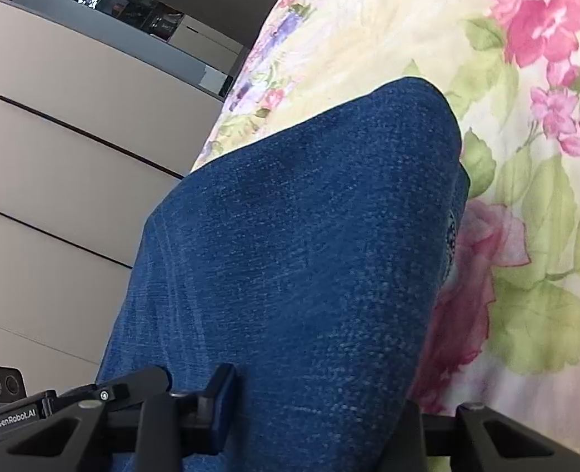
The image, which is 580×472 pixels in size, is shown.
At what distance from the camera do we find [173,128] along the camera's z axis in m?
1.839

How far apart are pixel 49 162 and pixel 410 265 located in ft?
6.066

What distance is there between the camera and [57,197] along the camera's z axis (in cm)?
159.0

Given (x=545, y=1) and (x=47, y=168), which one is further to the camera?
(x=47, y=168)

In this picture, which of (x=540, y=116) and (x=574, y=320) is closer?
(x=574, y=320)

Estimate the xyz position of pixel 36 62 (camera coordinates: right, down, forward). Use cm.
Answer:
(-112.0, -81.0, 149.9)

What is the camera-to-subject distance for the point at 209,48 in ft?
12.382

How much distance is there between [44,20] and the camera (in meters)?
1.505

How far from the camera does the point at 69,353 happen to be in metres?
1.609

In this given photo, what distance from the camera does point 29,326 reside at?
1.528 m

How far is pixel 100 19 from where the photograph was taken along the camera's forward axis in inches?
135.06

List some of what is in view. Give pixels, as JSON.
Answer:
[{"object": "blue pants", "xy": [298, 262]}]

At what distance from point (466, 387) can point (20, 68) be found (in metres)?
2.004

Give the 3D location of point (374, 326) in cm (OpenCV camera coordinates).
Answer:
(1.8, 1.9, 8.5)

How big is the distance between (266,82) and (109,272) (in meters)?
1.415

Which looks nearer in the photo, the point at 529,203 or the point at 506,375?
the point at 506,375

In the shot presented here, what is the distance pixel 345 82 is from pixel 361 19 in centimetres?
9.8

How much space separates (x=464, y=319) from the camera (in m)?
0.162
